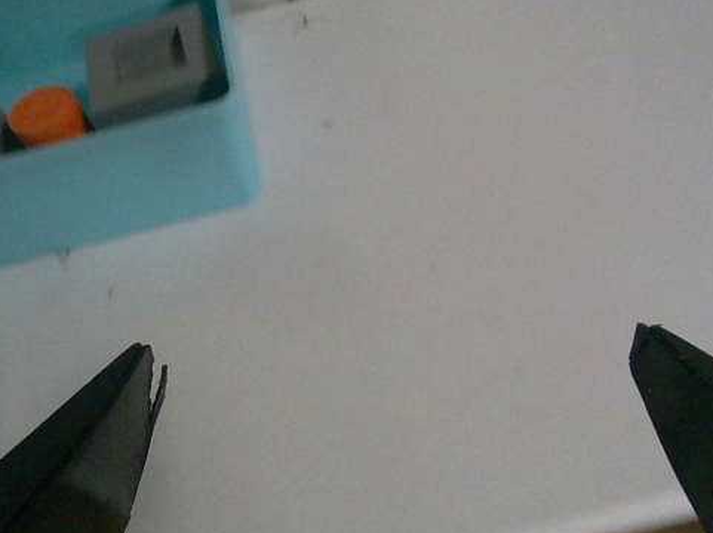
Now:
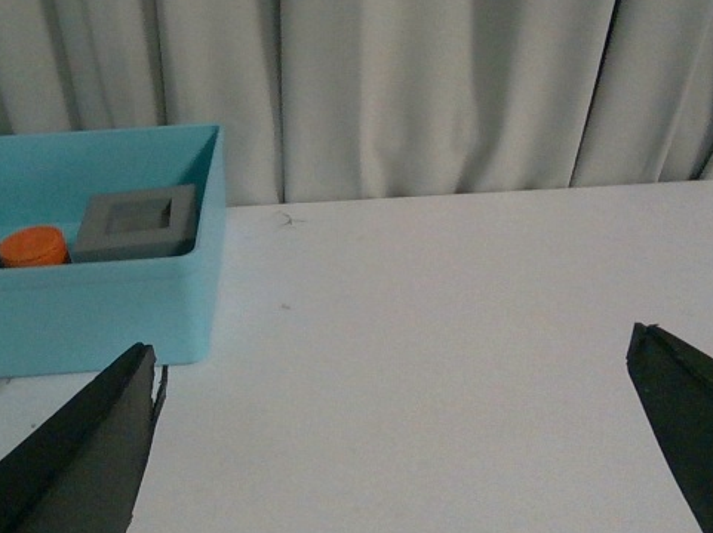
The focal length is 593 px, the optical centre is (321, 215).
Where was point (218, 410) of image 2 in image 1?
[287, 248]
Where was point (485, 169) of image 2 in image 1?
out of view
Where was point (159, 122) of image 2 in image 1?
out of view
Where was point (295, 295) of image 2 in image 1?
[333, 108]
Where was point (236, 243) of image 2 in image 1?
[253, 58]
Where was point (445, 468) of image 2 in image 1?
[526, 269]
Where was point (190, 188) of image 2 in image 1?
[195, 9]
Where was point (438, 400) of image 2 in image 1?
[507, 200]
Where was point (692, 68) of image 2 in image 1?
out of view
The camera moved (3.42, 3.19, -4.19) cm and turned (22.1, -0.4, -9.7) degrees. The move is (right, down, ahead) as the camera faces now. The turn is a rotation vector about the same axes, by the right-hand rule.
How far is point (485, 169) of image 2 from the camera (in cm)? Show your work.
In image 1: out of view, so can't triangulate
Estimated depth ≈ 64.0 cm
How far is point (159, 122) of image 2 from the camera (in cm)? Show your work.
In image 1: out of view, so can't triangulate
Estimated depth ≈ 59.4 cm
